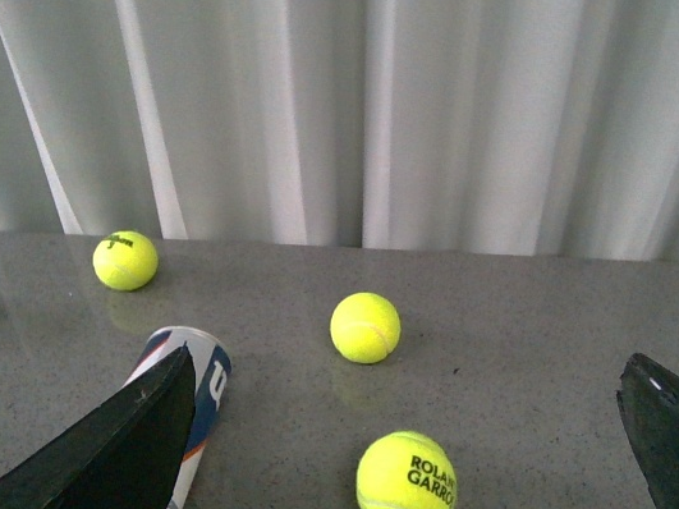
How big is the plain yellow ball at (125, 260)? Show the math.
Actual size: about 6.7 cm
Endpoints: (98, 274), (154, 246)
Size in pixels = sqrt((154 - 98)^2 + (274 - 246)^2) = 63 px
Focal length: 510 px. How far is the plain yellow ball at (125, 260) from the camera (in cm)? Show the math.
Depth = focal length * actual size / size in pixels = 510 * 6.7 / 63 = 54.2 cm
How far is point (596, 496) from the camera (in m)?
0.377
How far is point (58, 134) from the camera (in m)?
0.639
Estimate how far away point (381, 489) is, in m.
0.325
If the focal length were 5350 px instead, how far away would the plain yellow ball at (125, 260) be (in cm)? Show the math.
Depth = focal length * actual size / size in pixels = 5350 * 6.7 / 63 = 569.0 cm
